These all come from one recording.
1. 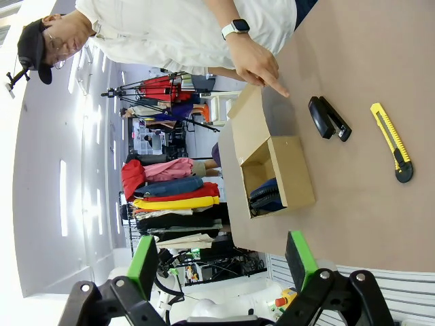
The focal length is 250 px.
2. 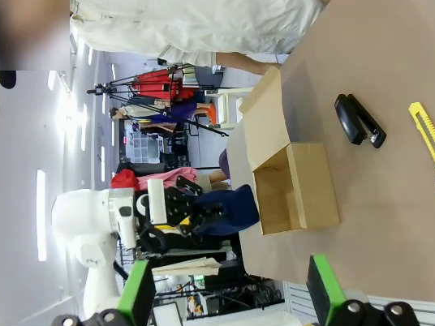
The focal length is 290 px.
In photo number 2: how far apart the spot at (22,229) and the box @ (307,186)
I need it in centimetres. 298 cm.
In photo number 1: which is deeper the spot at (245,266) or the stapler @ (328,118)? The spot at (245,266).
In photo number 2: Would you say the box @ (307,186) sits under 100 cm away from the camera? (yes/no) Yes.
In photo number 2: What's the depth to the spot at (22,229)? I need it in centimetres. 250 cm.
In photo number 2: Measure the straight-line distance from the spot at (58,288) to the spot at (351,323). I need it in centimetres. 415 cm.
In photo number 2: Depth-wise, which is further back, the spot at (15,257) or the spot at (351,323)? The spot at (15,257).
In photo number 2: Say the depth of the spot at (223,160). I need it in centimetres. 176 cm.
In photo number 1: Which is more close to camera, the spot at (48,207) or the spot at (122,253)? The spot at (48,207).
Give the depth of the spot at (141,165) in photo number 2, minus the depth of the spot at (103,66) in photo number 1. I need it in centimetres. -276 cm.
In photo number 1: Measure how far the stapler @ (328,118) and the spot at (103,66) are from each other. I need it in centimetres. 602 cm.
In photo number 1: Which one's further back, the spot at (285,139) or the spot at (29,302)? The spot at (29,302).
